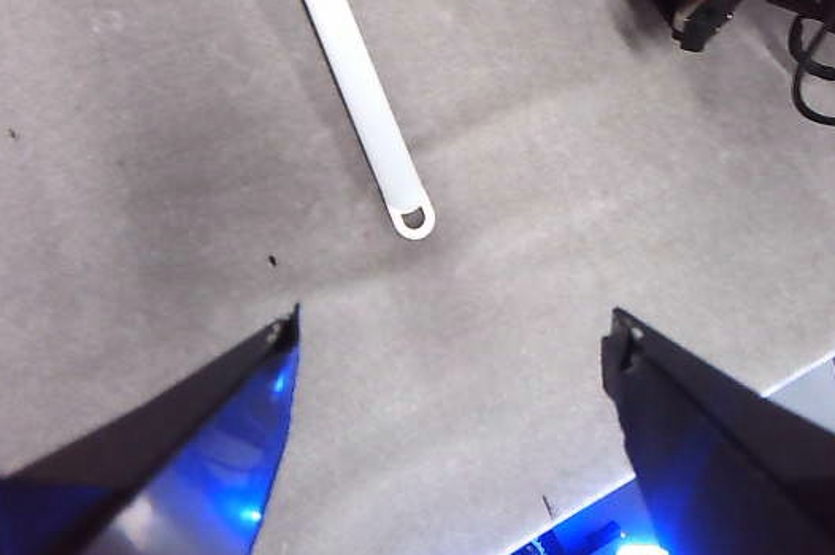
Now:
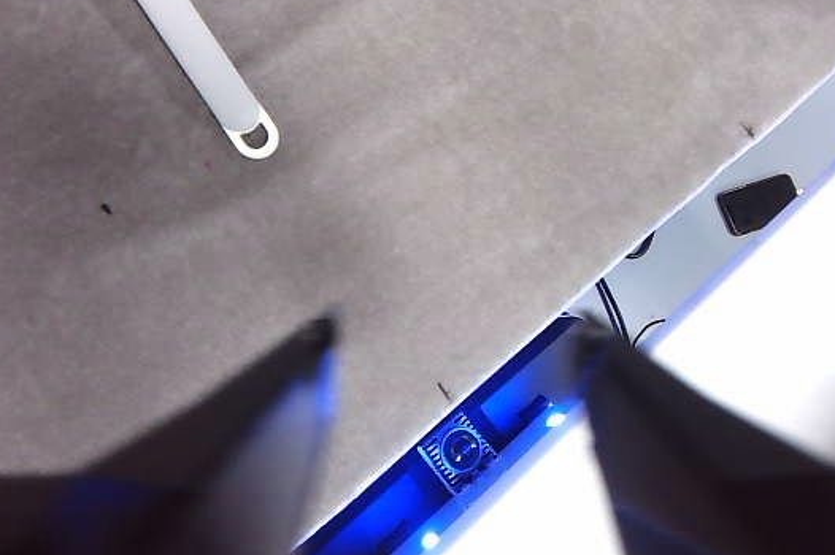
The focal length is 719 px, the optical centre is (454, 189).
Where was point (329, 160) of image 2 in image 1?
[475, 252]
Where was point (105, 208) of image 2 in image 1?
[272, 260]
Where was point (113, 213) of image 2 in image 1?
[278, 266]
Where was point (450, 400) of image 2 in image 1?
[551, 516]
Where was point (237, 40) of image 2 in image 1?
[412, 127]
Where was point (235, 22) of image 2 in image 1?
[413, 111]
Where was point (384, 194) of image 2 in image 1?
[521, 293]
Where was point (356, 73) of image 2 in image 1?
[513, 174]
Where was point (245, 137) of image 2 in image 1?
[404, 216]
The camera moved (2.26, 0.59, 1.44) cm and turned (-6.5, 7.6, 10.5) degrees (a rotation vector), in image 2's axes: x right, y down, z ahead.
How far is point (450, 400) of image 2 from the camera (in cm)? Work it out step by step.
Match in image 1: (551, 516)
Lens distortion: small
Corrected for the turn = (551, 516) rotated by (6.5, -7.6, -10.5) degrees = (501, 406)
Disparity in x = 501 - 450 = 51 px
Pixels from centre = 501 - 454 = 47 px
Depth = (focal length * move right - pixels from centre * move ahead) / disparity = (719 * 2.26 - 47 * 1.44) / 51 = (1624.94 - 67.68) / 51 = 1557.26 / 51 = 30.5 cm
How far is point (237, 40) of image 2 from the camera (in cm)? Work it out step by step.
Match in image 1: (412, 127)
Lens distortion: small
Corrected for the turn = (412, 127) rotated by (6.5, -7.6, -10.5) degrees = (295, 60)
Disparity in x = 295 - 237 = 58 px
Pixels from centre = 295 - 454 = -159 px
Depth = (focal length * move right - pixels from centre * move ahead) / disparity = (719 * 2.26 - (-159) * 1.44) / 58 = (1624.94 - (-228.96)) / 58 = 1853.9 / 58 = 32.0 cm
